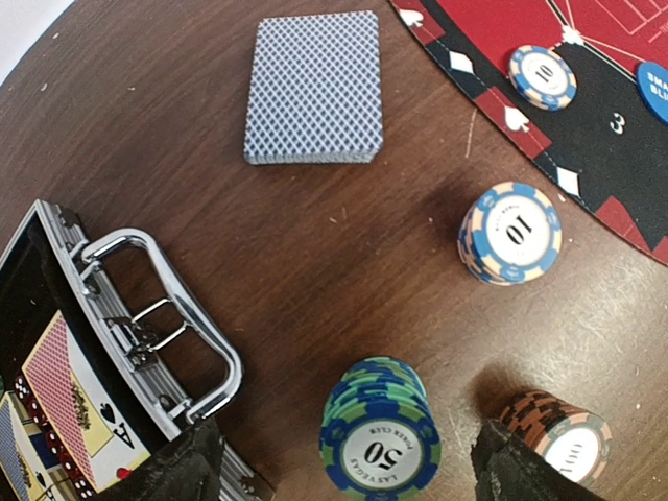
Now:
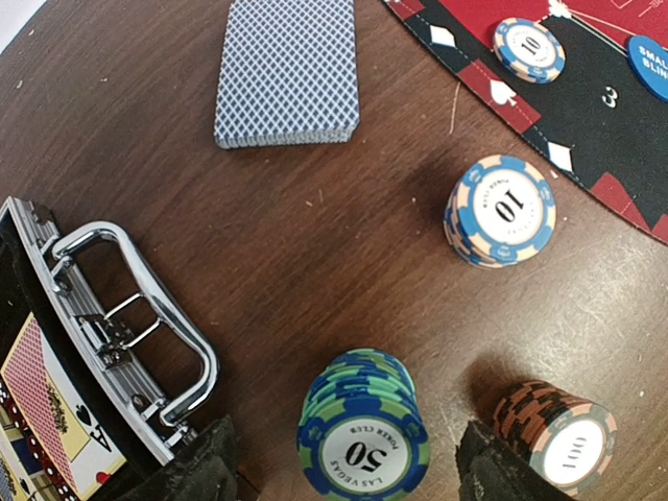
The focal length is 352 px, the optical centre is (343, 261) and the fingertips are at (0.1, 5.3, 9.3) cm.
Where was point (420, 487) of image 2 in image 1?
[428, 487]
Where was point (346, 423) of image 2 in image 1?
[366, 424]
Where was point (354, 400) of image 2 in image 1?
[374, 404]
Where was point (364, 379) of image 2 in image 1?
[383, 385]
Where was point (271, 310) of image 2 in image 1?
[295, 319]
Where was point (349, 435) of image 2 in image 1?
[369, 435]
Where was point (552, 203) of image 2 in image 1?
[559, 227]
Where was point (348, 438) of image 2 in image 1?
[367, 438]
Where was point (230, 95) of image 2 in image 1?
[259, 113]
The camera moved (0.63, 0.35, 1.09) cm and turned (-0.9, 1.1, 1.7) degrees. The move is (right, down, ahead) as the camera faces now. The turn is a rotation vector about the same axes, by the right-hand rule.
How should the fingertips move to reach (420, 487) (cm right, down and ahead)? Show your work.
In image 1: (428, 487)
Lens distortion: too large to triangulate
Depth by eye ≈ 13.7 cm
Right of the camera ≈ 3.5 cm
Down from the camera ≈ 10.5 cm
From the fingertips = (right, down, depth) - fingertips = (3.5, 10.5, 13.7) - (0.1, 5.3, 9.3) = (3.4, 5.2, 4.4) cm
Between the fingers? no
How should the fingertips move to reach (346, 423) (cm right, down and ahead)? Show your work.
In image 1: (366, 424)
Lens distortion: too large to triangulate
Depth by eye ≈ 9.5 cm
Right of the camera ≈ 0.1 cm
Down from the camera ≈ 4.7 cm
From the fingertips = (right, down, depth) - fingertips = (0.1, 4.7, 9.5) - (0.1, 5.3, 9.3) = (0.0, -0.6, 0.2) cm
Between the fingers? yes
